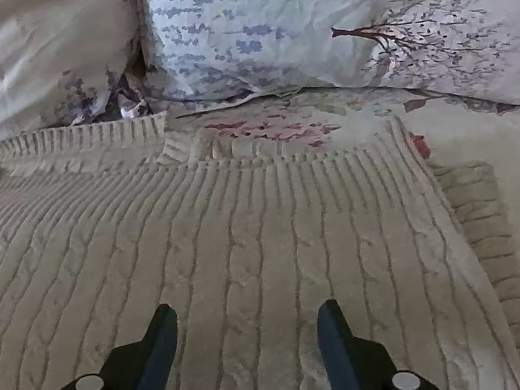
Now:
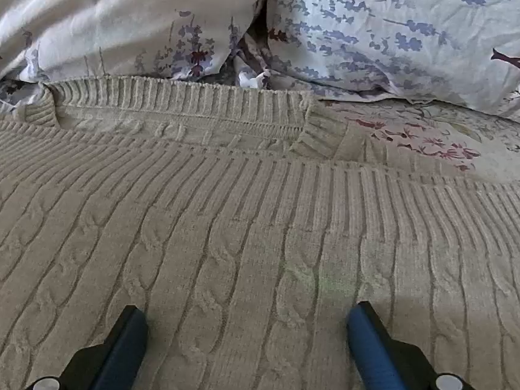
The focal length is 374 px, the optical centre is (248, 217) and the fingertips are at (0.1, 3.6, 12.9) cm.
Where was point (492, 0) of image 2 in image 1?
out of view
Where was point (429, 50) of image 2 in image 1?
[269, 47]
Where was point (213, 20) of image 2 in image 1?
[92, 71]
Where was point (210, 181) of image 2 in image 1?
[107, 199]
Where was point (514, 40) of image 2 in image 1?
[350, 13]
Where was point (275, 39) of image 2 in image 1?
[149, 72]
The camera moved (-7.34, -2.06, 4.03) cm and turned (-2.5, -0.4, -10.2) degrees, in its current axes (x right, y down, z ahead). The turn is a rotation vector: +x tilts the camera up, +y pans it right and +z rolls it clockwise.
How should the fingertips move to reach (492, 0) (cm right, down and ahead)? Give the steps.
Same point in image 1: out of view, so can't triangulate
Estimated depth: about 15.8 cm
Right of the camera: about 14.5 cm
Down from the camera: about -12.9 cm
From the fingertips = (right, down, depth) - fingertips = (14.5, -12.9, 15.8) - (0.1, 3.6, 12.9) = (14.4, -16.5, 2.9) cm
Would the fingertips close on that exact spot? no
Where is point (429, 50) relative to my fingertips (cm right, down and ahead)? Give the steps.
Same point in image 1: (269, 47)
Lens distortion: too large to triangulate
Estimated depth: about 19.4 cm
Right of the camera: about 11.1 cm
Down from the camera: about -10.3 cm
From the fingertips = (right, down, depth) - fingertips = (11.1, -10.3, 19.4) - (0.1, 3.6, 12.9) = (11.0, -13.9, 6.5) cm
Would the fingertips close on that exact spot? no
